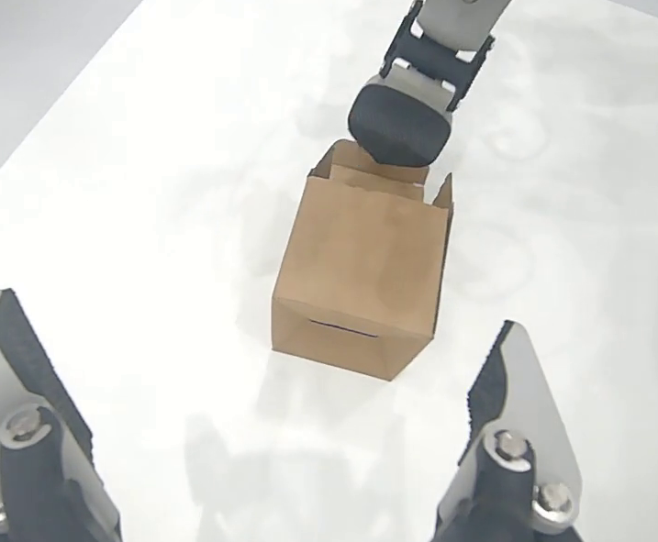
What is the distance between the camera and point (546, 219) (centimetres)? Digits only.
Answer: 36.7
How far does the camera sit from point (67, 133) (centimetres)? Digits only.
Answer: 35.2
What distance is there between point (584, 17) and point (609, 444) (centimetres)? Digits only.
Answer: 45.8
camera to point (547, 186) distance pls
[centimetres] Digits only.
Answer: 38.4
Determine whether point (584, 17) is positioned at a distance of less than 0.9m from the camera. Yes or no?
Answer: Yes.
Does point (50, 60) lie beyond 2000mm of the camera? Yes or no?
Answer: No.
